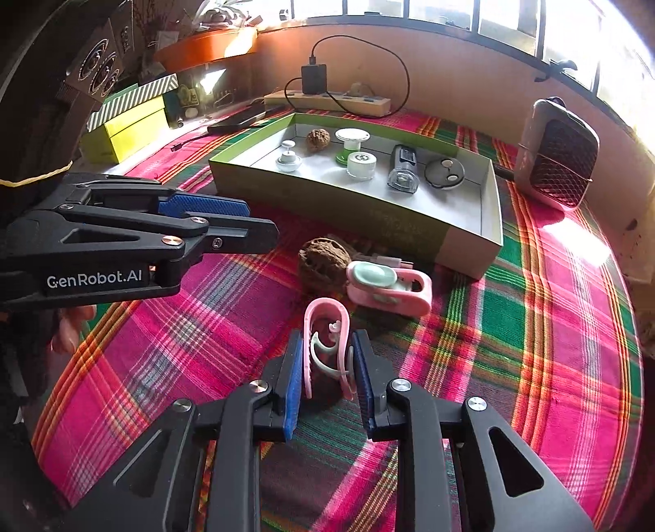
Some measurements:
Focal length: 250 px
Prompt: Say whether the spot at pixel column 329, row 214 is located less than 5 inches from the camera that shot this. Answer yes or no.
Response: no

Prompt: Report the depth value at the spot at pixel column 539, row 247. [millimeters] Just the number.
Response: 174

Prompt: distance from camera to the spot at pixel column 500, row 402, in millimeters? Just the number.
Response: 100

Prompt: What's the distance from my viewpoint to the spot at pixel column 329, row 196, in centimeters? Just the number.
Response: 16.4

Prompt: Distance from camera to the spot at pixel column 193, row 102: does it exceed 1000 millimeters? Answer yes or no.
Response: no

